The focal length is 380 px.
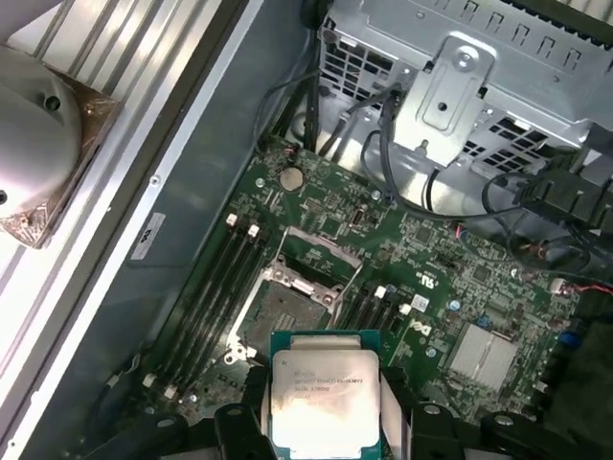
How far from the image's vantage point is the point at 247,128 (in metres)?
0.293

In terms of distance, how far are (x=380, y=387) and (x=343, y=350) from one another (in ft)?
0.068

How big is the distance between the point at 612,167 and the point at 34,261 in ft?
1.564

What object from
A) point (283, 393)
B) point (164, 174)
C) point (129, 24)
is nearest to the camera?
point (283, 393)

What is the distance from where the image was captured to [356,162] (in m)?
0.345

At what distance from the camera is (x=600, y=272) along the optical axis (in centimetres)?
31.5

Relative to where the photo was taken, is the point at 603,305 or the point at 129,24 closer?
the point at 603,305

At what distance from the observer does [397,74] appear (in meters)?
0.272

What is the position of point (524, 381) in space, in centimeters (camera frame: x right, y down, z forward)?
(18.4, 12.4, 31.5)

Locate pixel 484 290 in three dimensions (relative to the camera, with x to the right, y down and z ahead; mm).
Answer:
(153, 48, 321)

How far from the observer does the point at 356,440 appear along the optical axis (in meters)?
0.149

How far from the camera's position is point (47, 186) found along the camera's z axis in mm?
336

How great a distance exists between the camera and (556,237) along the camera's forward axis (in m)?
0.315

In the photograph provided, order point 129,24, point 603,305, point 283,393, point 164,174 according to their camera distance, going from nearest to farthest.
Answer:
point 283,393 → point 164,174 → point 603,305 → point 129,24

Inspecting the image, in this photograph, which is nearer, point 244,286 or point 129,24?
point 244,286

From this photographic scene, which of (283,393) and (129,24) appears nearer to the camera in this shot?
(283,393)

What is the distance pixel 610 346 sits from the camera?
27.3 cm

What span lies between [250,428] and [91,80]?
38.7 centimetres

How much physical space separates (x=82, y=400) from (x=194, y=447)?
0.636 ft

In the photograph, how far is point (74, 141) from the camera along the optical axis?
0.339 m

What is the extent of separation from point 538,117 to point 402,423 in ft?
0.760

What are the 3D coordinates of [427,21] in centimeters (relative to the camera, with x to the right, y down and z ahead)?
(8.4, -14.4, 25.6)

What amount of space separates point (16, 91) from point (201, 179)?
19.2 centimetres
